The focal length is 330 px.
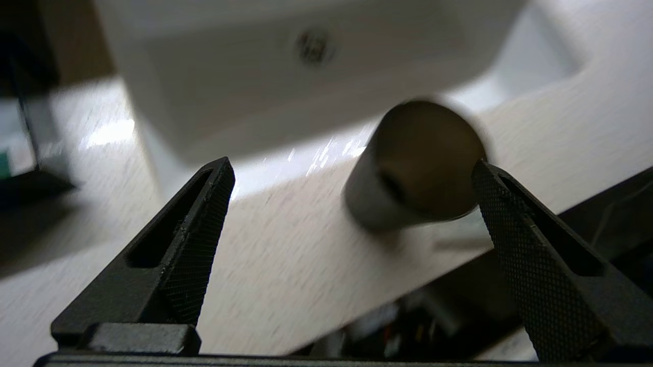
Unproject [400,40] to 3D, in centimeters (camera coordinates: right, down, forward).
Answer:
(11.5, -23.2, 51.7)

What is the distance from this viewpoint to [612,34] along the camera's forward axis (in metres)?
0.401

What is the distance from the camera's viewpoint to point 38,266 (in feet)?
0.802

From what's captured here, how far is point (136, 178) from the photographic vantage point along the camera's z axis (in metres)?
0.273

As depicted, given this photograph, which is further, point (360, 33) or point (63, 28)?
point (360, 33)

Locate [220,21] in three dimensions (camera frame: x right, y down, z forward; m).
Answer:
(-0.146, -0.228, 0.451)

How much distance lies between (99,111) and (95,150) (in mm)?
36

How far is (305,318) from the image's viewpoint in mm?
266

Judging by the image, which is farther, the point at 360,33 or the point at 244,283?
the point at 360,33

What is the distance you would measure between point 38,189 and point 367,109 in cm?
38.0

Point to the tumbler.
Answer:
(418, 163)

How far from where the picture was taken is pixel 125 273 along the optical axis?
74mm

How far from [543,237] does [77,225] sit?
11.93 inches

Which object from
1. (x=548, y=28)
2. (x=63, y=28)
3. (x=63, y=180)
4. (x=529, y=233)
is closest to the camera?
(x=529, y=233)

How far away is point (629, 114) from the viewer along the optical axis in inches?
14.81

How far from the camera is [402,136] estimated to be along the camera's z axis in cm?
23.0

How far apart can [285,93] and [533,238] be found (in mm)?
417

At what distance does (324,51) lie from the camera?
1.599 ft
